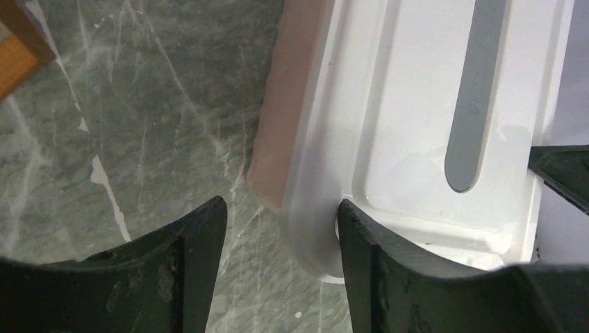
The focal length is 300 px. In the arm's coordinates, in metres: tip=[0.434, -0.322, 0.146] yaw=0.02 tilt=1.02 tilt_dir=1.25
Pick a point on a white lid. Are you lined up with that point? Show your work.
White lid: at (377, 118)
Spot straight below the gripper: (281, 203)
Offset right in the image ≈ 0.048 m
Offset up in the image ≈ 0.045 m
Image right, in the arm's axes = (cos(yaw), sin(yaw)) = (cos(0.02), sin(0.02)) = (1.000, 0.020)
Image up, in the arm's axes = (-sin(yaw), cos(yaw)) = (-0.020, 1.000)
Move = offset right * image right + offset up * image up = 0.048 * (1.000, 0.020) + 0.045 * (-0.020, 1.000) = (0.047, 0.046) m
Goal = tip + move = (0.434, -0.322) + (0.047, 0.046) = (0.481, -0.276) m
Distance to move = sqrt(0.047^2 + 0.046^2) = 0.066 m
Lined up (within 0.02 m)? 0.066 >= 0.02, so no
